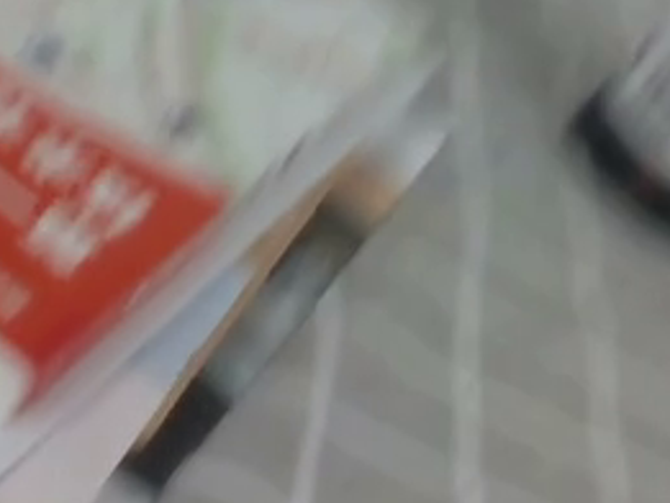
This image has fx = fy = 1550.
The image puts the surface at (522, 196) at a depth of 54.0 cm.
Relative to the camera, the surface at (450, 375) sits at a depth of 44.4 cm.
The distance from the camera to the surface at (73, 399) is 33.6 cm.
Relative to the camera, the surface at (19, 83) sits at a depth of 38.2 cm.
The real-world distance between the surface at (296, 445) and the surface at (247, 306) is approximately 4.3 cm.
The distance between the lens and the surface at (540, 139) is 57.6 cm.
